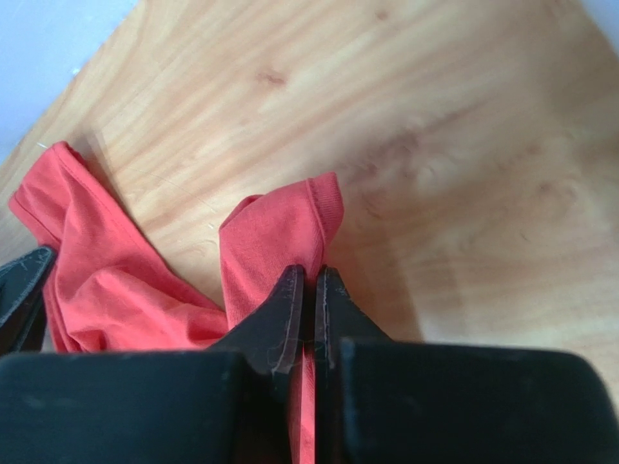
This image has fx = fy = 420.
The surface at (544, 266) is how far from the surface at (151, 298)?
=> Around 19.3 cm
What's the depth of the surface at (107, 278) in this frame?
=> Around 24.4 cm
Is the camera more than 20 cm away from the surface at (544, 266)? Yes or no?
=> No
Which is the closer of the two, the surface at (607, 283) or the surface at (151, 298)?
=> The surface at (607, 283)
